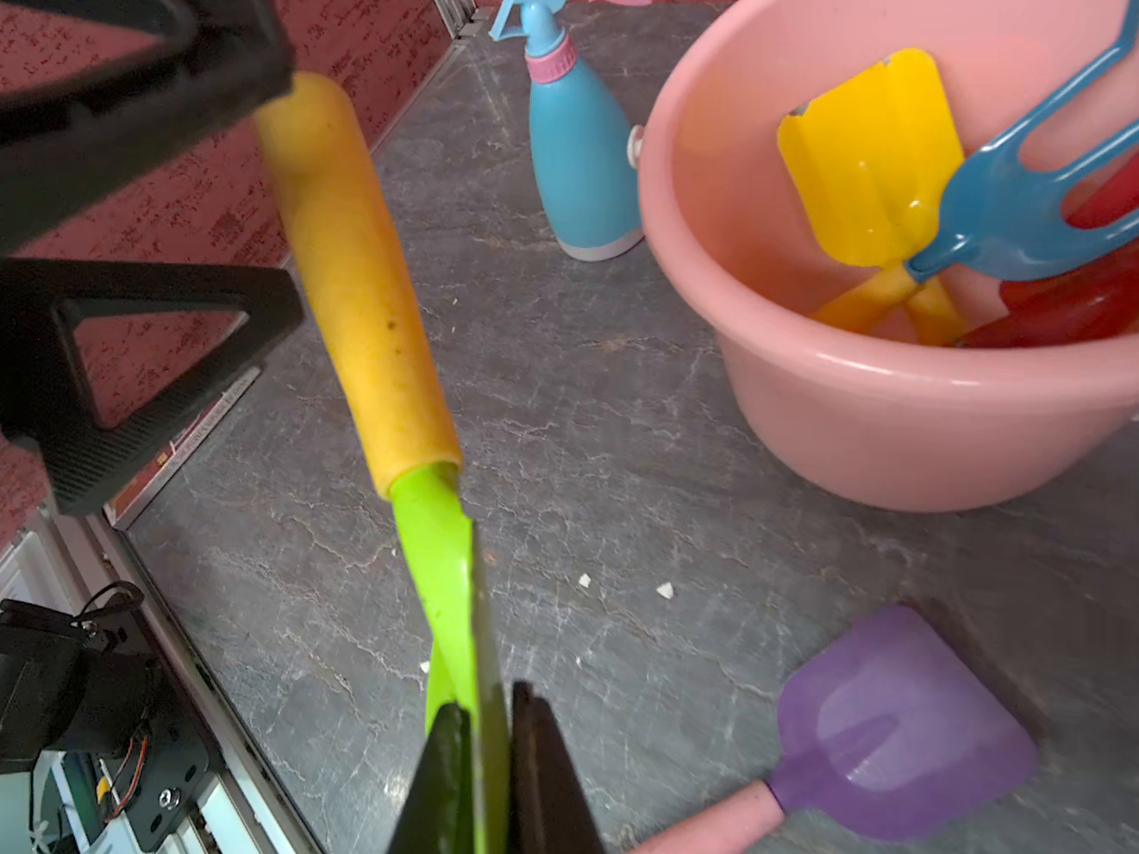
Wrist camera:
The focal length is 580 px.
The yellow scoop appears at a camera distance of 28.9 cm.
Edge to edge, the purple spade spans 8.8 cm.
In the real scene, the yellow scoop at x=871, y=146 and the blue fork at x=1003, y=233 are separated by 7.1 cm, point to point.
